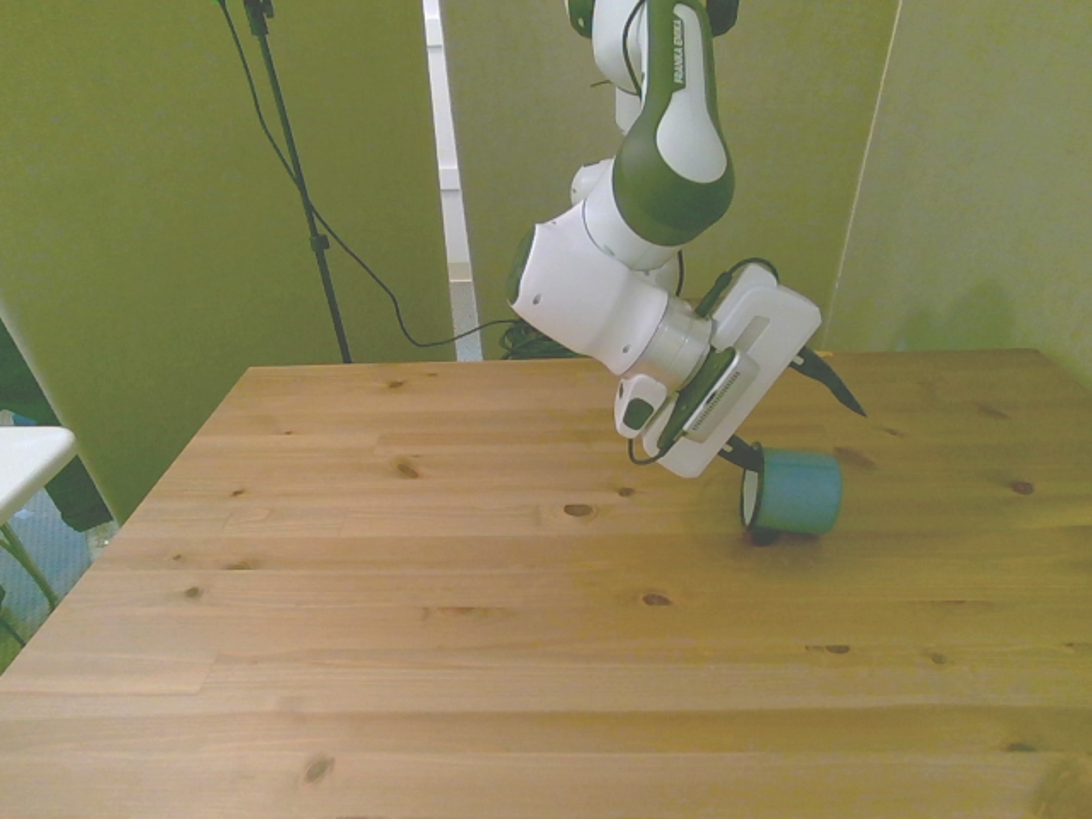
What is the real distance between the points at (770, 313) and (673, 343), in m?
0.089
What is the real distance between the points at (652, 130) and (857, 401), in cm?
30.5
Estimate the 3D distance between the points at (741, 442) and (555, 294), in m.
0.234
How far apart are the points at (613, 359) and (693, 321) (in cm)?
7.6
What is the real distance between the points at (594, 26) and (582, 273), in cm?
30.1
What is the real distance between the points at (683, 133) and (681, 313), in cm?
14.3
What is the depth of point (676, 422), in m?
0.626
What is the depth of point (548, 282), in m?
0.550
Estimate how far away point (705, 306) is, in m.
0.585
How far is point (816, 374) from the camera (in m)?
0.600
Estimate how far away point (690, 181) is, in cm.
50.2
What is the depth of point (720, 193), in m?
0.517
